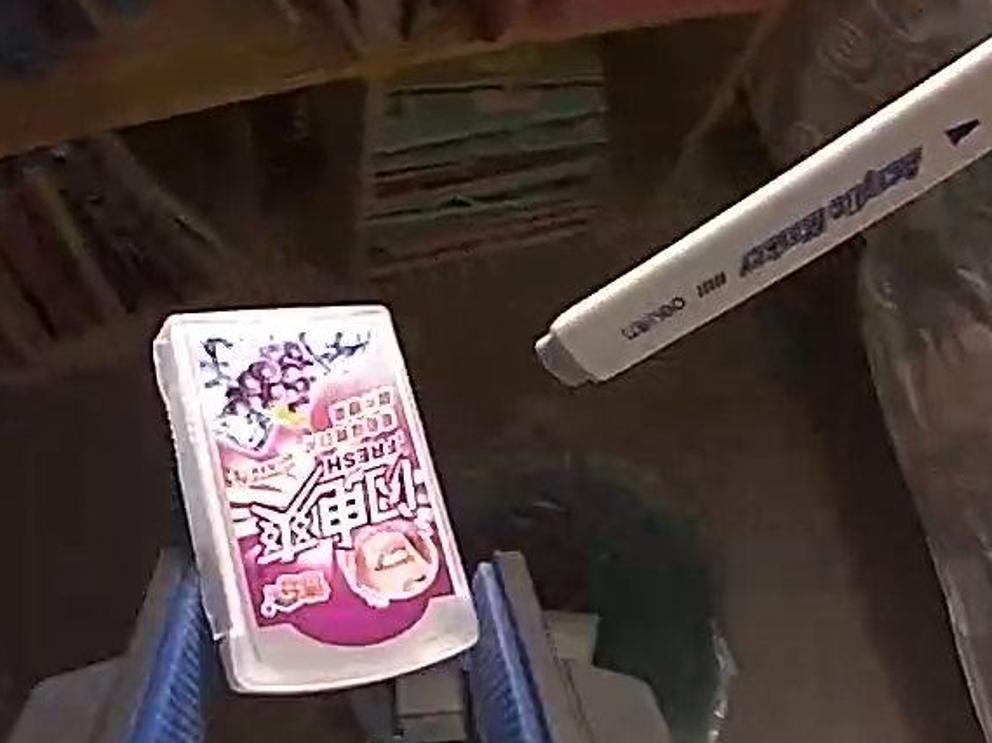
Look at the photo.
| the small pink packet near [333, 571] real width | 28 millimetres |
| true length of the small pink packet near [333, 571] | 44 millimetres |
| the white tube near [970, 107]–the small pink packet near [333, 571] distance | 96 millimetres |
